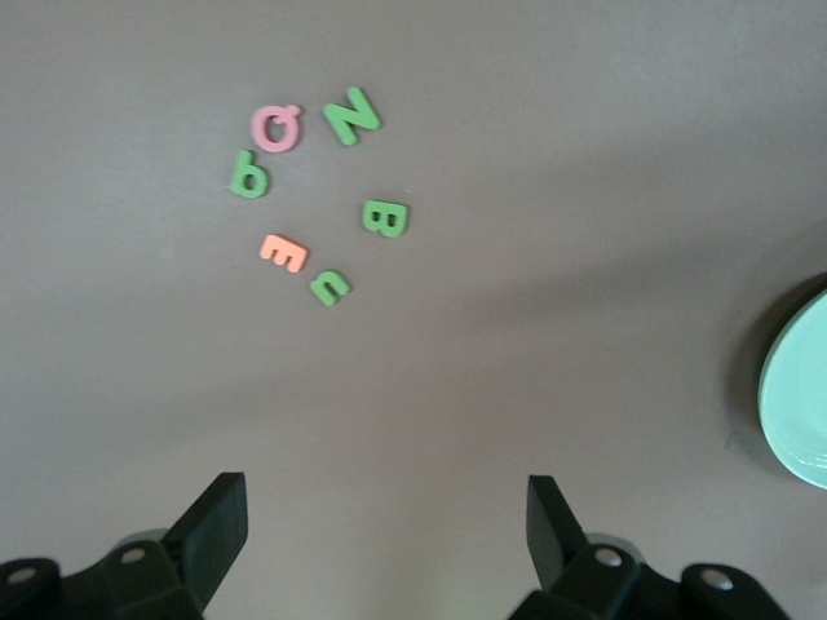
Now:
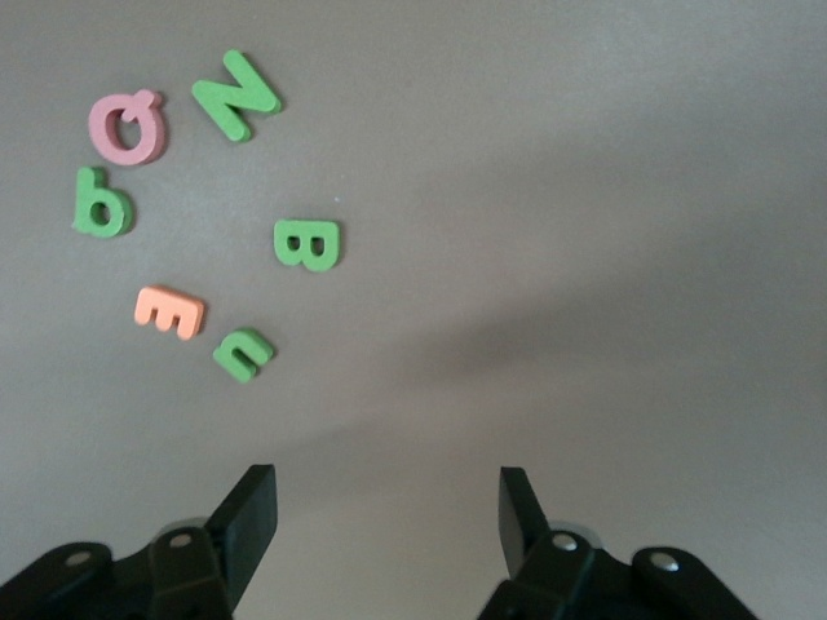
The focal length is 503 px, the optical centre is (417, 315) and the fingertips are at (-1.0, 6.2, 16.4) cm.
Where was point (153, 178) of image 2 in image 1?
[286, 162]
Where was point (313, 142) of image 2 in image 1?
[397, 151]
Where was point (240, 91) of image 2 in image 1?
[356, 113]
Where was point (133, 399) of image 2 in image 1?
[249, 310]
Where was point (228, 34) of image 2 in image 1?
[351, 76]
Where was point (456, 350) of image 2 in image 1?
[479, 304]
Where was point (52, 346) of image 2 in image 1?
[198, 267]
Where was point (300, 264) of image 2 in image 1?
[378, 230]
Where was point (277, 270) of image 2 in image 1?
[361, 233]
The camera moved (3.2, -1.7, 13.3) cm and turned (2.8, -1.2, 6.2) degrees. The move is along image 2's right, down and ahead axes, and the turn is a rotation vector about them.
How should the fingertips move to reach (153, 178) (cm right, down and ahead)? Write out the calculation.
Match in image 1: (286, 162)
Lens distortion: small
With the camera's turn undone = (286, 162) rotated by (-2.8, 1.2, -6.2) degrees = (285, 203)
Shift in x = 285 - 153 = 132 px
Pixels from centre = 285 - 417 = -132 px
Depth = (focal length · move right - pixels from centre · move ahead) / shift = (503 · 3.2 - (-132) · 13.3) / 132 = (1609.6 - (-1755.6)) / 132 = 3365.2 / 132 = 25.5 cm
Right of the camera ≈ -13.6 cm
Down from the camera ≈ -7.0 cm
Offset = (right, down, depth) - fingertips = (-13.6, -7.0, 25.5) - (-1.0, 6.2, 16.4) = (-12.6, -13.2, 9.1) cm
Between the fingers? no
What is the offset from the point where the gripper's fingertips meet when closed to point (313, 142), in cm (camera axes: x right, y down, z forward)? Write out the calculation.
Match in image 1: (397, 151)
Lens distortion: small
With the camera's turn undone = (397, 151) rotated by (-2.8, 1.2, -6.2) degrees = (392, 180)
Shift in x = 392 - 313 = 79 px
Pixels from centre = 392 - 417 = -25 px
Depth = (focal length · move right - pixels from centre · move ahead) / shift = (503 · 3.2 - (-25) · 13.3) / 79 = (1609.6 - (-332.5)) / 79 = 1942.1 / 79 = 24.6 cm
Right of the camera = (x - centre x) · depth / focal length = (313 - 417) · 24.6 / 503 = -5.1 cm
Down from the camera = (y - centre y) · depth / focal length = (142 - 315) · 24.6 / 503 = -8.5 cm
Offset = (right, down, depth) - fingertips = (-5.1, -8.5, 24.6) - (-1.0, 6.2, 16.4) = (-4.1, -14.7, 8.2) cm
Between the fingers? no
